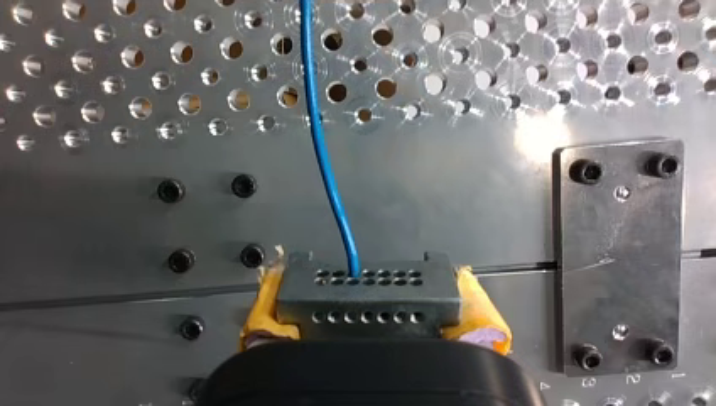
With 12 o'clock as straight ahead, which is closer to the direction of the bolted metal plate near <615, 254> for a viewer at the camera looking where it looks: 9 o'clock or 3 o'clock? 3 o'clock
If this photo were placed immediately to the right of another photo, would the bolted metal plate near <615, 254> be closer to the join than to this photo's outer edge? no
